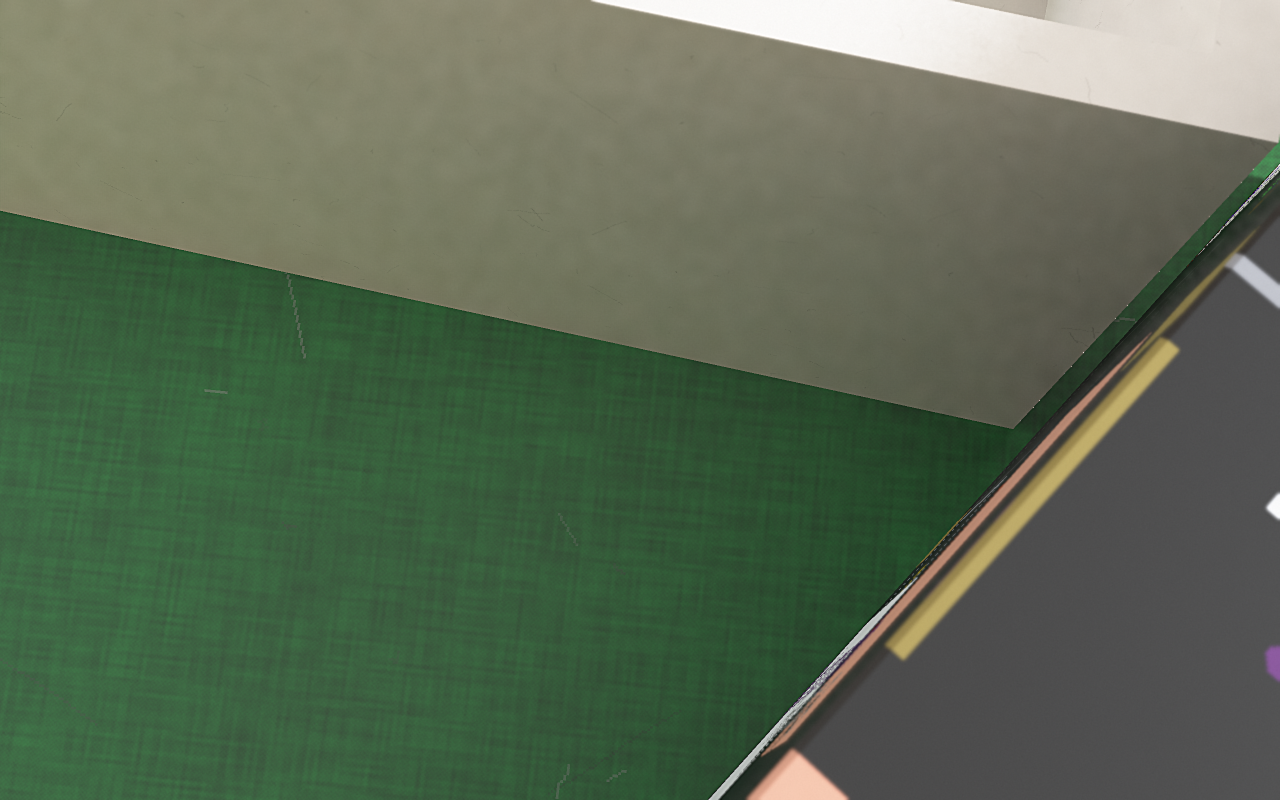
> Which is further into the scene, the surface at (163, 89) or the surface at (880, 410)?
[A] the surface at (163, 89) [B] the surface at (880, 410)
[B]
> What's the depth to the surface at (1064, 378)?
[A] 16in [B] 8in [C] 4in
[A]
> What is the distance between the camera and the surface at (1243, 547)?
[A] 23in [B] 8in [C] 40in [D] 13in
[B]
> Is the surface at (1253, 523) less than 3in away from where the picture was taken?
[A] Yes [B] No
[B]
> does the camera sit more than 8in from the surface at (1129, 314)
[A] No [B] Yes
[B]
